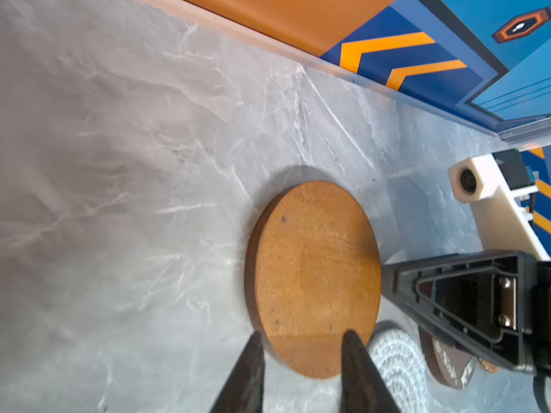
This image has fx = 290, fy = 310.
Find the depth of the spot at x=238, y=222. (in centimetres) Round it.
16 centimetres.

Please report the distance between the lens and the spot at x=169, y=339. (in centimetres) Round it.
14 centimetres.

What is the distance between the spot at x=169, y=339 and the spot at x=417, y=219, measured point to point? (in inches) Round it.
9 inches.

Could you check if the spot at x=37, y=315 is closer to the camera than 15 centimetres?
Yes.

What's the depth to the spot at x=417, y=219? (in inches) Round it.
11 inches.

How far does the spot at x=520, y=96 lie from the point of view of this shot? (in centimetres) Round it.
40 centimetres.

